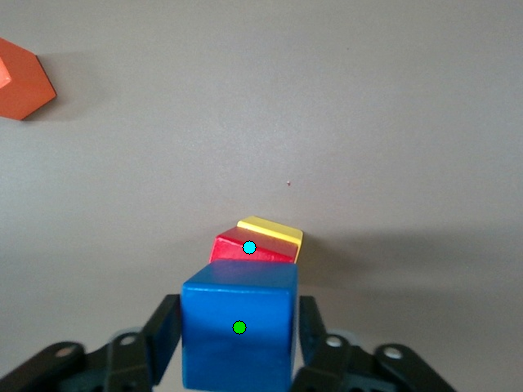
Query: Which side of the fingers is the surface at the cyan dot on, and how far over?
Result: 0.3 centimetres right.
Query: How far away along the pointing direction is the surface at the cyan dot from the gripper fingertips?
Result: 3.1 centimetres.
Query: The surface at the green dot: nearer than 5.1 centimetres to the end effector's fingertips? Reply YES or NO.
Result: YES.
